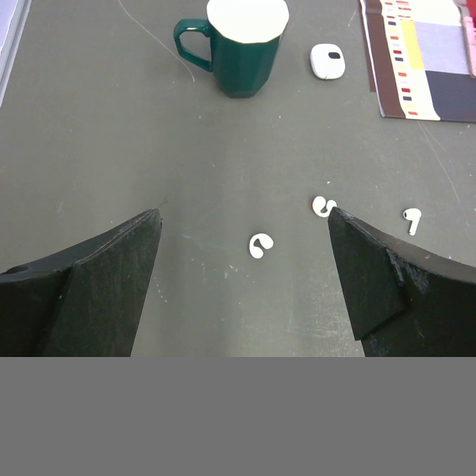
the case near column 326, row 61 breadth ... 4.7 cm.
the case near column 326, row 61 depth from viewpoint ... 39.9 cm.
